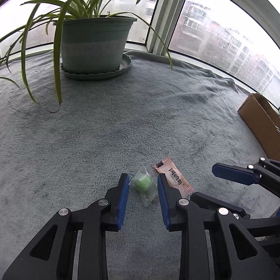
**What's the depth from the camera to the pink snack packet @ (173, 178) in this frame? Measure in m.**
0.130

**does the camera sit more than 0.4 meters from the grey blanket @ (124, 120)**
Nope

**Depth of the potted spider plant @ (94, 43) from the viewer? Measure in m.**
0.150

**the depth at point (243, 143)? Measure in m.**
0.200

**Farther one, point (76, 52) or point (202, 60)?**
point (202, 60)

